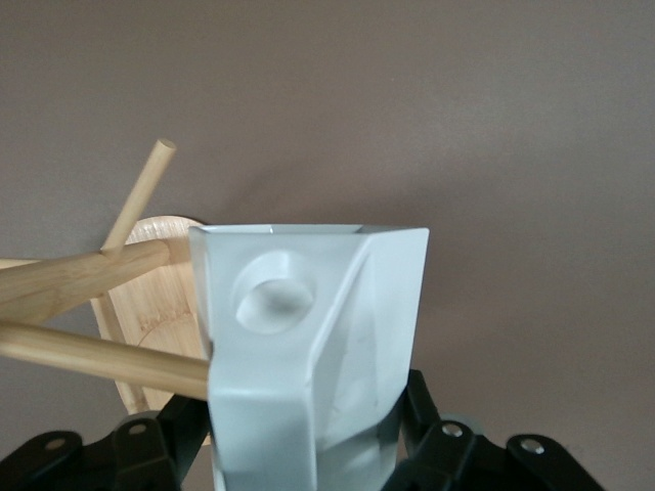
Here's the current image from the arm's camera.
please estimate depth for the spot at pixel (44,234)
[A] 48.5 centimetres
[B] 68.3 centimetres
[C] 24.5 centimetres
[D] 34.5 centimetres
[D]
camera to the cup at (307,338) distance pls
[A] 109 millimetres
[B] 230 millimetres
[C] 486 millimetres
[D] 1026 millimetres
[A]
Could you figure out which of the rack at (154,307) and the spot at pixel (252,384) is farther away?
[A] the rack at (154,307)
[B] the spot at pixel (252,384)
[A]
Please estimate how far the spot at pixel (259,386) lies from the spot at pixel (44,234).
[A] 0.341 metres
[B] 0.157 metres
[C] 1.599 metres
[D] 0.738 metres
[A]
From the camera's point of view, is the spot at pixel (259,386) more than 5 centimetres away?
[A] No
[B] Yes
[B]
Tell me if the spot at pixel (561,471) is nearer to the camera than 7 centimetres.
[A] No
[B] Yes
[A]
